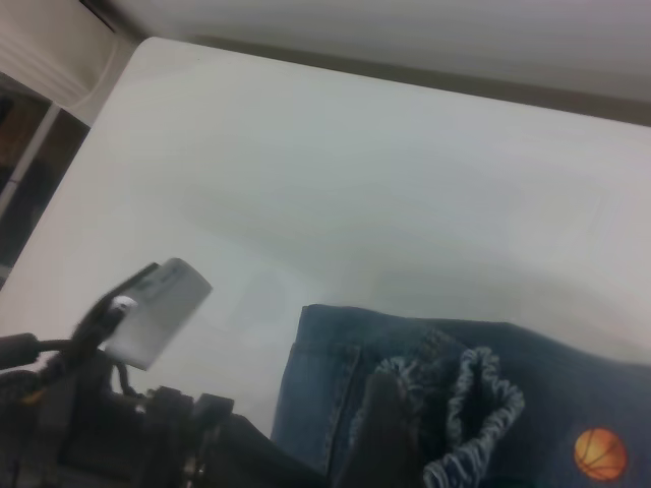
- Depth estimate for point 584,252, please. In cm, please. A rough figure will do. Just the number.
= 41
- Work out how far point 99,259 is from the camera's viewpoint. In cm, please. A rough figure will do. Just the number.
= 71
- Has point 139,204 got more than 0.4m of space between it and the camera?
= yes
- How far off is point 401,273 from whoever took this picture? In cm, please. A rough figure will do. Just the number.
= 48
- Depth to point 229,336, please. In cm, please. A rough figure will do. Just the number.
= 55
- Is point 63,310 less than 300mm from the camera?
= no
